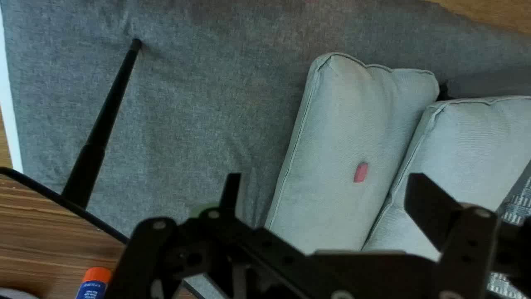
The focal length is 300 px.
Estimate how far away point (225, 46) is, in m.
0.696
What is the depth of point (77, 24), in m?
0.637
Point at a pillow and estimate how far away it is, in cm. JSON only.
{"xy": [366, 101], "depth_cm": 65.0}
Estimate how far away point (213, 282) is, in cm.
11.2
